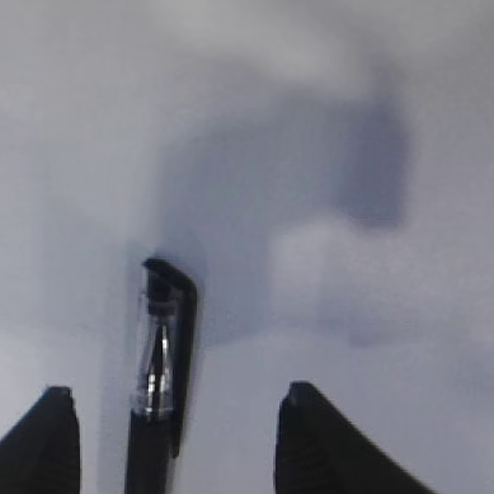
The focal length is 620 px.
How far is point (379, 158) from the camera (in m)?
0.133
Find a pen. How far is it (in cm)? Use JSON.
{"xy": [169, 295], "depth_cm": 13.6}
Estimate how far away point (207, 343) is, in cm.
14.8
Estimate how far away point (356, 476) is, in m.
0.083
